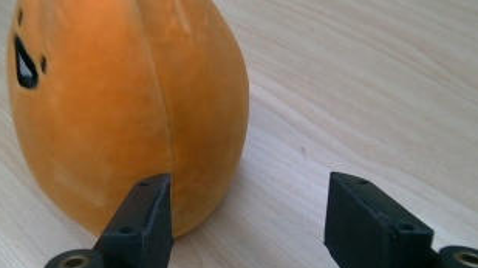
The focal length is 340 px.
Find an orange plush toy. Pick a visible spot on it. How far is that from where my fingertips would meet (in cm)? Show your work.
Where the fingertips would meet: at (247, 193), depth ≈ 11.2 cm
Orange plush toy: at (129, 81), depth ≈ 9.4 cm
Ahead = object depth - fingertip depth = 9.4 - 11.2 = -1.8 cm
Right of the fingertips ≈ -3.4 cm
Down from the fingertips ≈ -3.2 cm
Distance = √(ahead² + right² + down²) = √((-1.8)² + (-3.4)² + (-3.2)²) = 5.0 cm
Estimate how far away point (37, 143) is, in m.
0.116
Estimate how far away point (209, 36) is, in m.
0.112
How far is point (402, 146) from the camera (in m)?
0.224
